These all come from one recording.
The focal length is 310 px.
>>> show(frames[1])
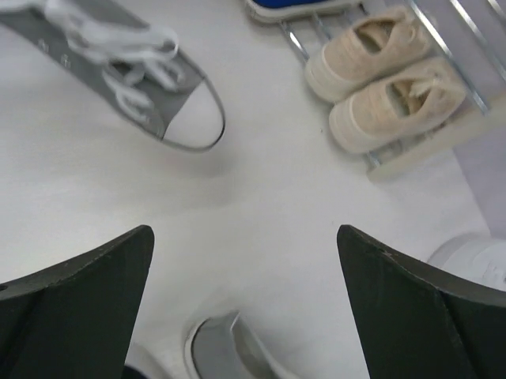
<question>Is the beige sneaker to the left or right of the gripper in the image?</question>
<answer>right</answer>
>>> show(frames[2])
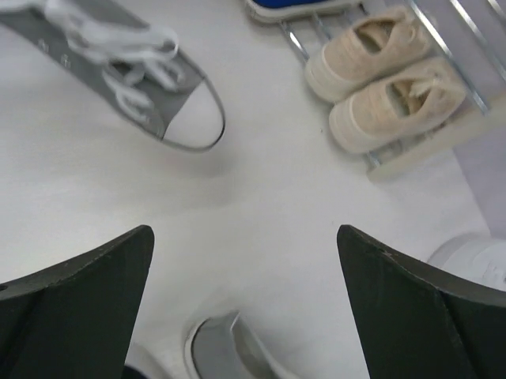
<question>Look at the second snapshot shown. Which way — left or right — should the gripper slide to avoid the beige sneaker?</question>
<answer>left</answer>
